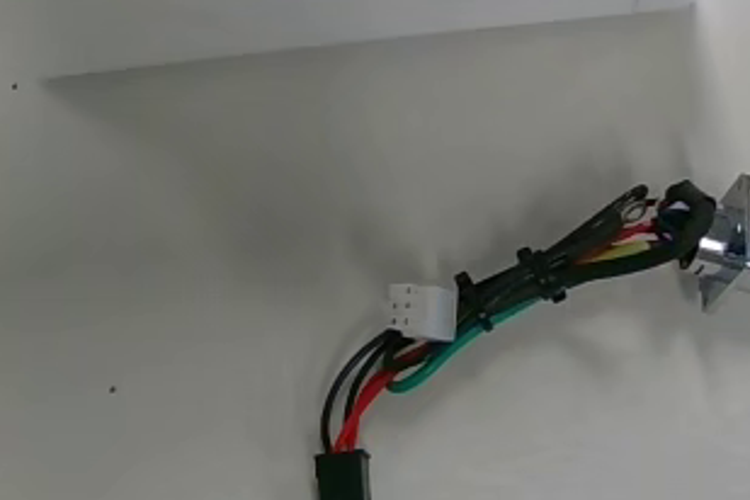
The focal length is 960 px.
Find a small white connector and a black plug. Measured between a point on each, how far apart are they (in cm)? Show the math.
Small white connector: pixel (411, 309), depth ≈ 26.4 cm
Black plug: pixel (345, 498), depth ≈ 26.4 cm
Gap in the image plane ≈ 5.6 cm
Depth gap = 26.4 - 26.4 = 0.0 cm
Total distance = √(gap in the image plane² + depth gap²) = √(5.6² + 0.0²) = 5.6 cm
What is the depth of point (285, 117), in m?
0.326
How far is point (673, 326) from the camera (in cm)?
29.8
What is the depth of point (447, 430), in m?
0.284
